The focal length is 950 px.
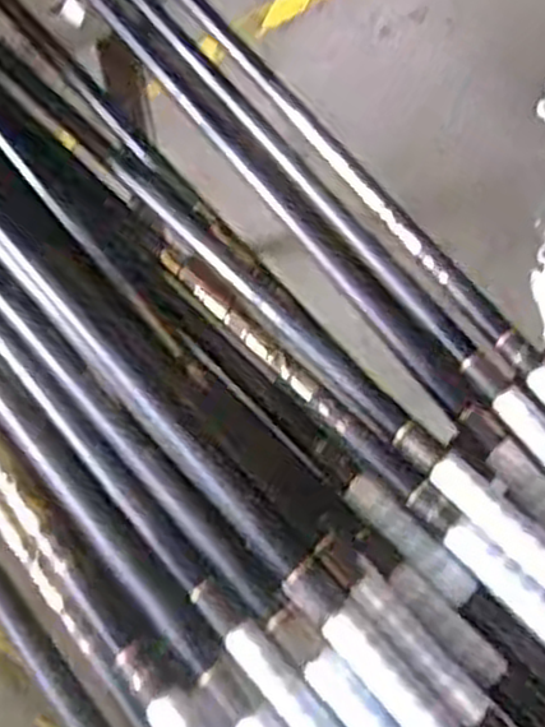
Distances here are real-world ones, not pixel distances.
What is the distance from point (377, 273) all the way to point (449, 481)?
157 millimetres

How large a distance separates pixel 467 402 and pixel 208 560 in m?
0.194

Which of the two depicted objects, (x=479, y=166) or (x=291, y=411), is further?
(x=479, y=166)

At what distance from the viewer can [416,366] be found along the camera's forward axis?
62.9cm

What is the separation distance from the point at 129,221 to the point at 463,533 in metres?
0.299

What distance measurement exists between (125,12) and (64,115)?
10.7 centimetres

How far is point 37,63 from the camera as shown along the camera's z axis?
0.697 meters

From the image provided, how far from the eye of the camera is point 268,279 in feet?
2.118

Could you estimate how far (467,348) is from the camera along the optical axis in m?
0.632

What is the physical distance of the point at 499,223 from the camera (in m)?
1.418

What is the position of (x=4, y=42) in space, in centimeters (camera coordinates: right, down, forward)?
(-19.8, -24.0, 70.6)

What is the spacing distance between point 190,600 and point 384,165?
1.020 metres

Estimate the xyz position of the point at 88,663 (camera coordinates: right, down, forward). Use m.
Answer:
(-0.101, 0.166, 0.564)

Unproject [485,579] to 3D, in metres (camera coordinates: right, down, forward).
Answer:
(0.128, 0.127, 0.568)

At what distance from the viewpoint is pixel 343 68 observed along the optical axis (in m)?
1.451

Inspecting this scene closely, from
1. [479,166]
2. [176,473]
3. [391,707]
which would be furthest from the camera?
[479,166]

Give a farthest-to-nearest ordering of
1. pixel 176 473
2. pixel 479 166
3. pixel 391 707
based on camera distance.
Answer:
pixel 479 166
pixel 176 473
pixel 391 707

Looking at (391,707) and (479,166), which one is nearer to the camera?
(391,707)

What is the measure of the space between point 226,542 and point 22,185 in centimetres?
26.8

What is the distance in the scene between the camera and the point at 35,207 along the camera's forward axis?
24.53 inches

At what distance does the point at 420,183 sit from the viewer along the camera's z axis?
4.712 ft

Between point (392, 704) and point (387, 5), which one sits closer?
point (392, 704)

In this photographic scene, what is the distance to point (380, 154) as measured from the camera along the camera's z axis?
144.6 centimetres
